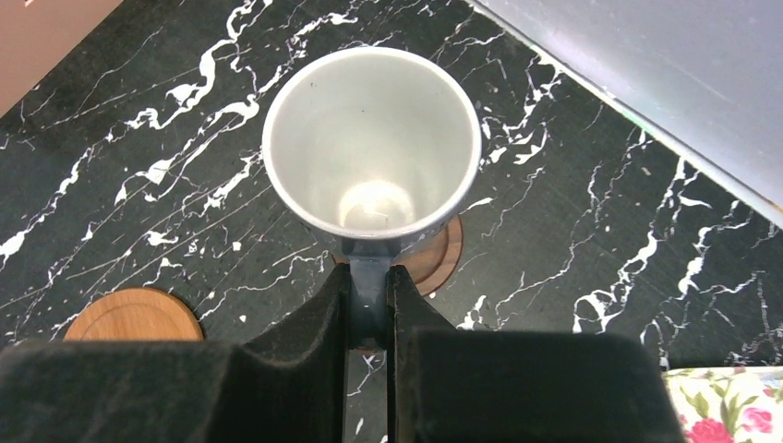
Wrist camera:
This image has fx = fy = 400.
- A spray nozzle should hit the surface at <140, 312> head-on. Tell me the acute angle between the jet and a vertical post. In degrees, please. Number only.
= 3
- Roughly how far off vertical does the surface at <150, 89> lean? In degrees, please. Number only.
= 90
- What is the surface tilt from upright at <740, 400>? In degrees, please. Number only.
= 88
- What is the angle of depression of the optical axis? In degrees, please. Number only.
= 78
